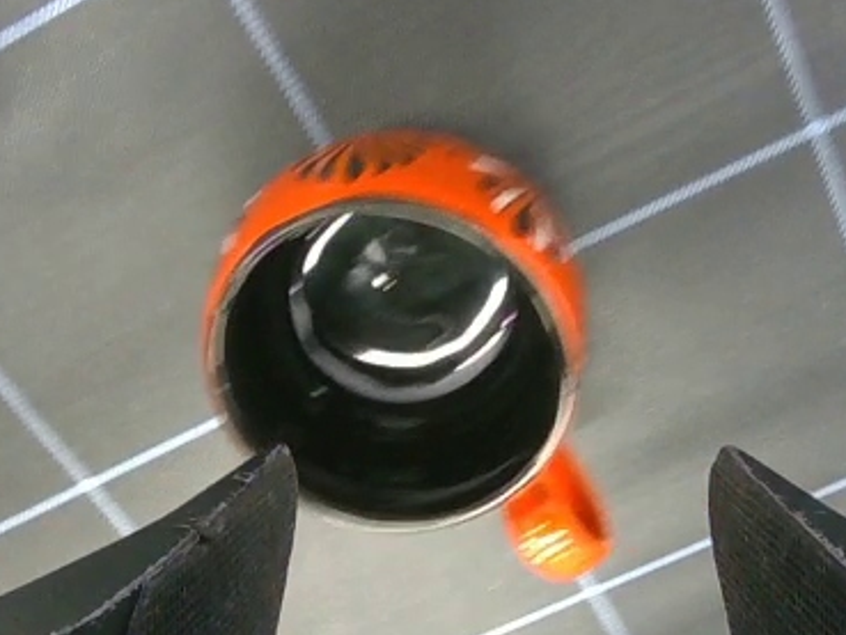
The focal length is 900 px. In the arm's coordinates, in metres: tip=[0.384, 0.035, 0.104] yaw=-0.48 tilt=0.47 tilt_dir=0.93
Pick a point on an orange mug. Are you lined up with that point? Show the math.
Orange mug: at (393, 319)
Going straight down, the gripper lands at: (475, 306)
Error right in the picture ≈ -0.021 m
Error up in the picture ≈ -0.003 m
Picture right, in the arm's axes = (cos(yaw), sin(yaw)) = (cos(-0.48), sin(-0.48)) = (0.887, -0.462)
Picture up, in the arm's axes = (-sin(yaw), cos(yaw)) = (0.462, 0.887)
Move = error right × picture right + error up × picture up = -0.021 × (0.887, -0.462) + (-0.003) × (0.462, 0.887) = (-0.020, 0.007) m
Goal = tip + move = (0.384, 0.035) + (-0.020, 0.007) = (0.364, 0.042) m
Length of the move = √((-0.020)² + 0.007²) = 0.021 m
Lined up (within 0.02 m)? 0.021 ≥ 0.02, so no
